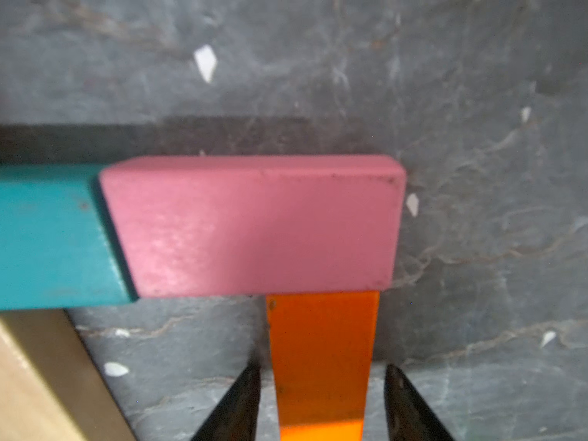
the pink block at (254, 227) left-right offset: 0.017m left
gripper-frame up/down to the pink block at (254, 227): 0.063m up
